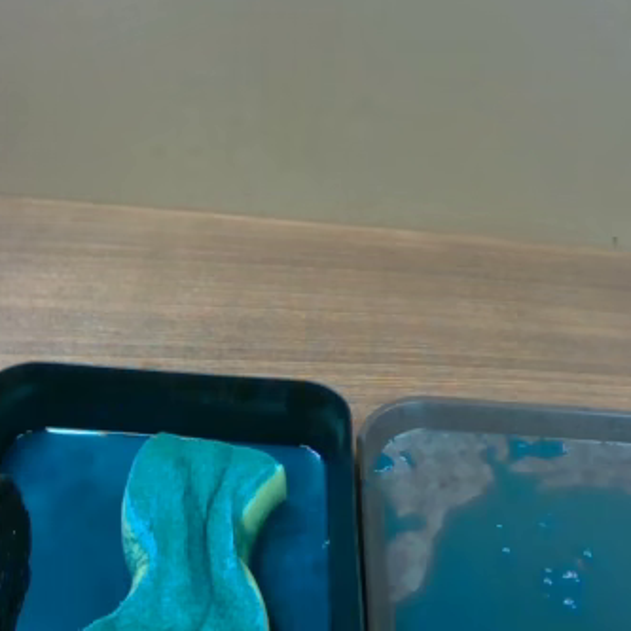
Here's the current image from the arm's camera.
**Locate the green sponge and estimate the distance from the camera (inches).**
(194, 529), 10.1in

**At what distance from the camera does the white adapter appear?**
I can't spot any white adapter.

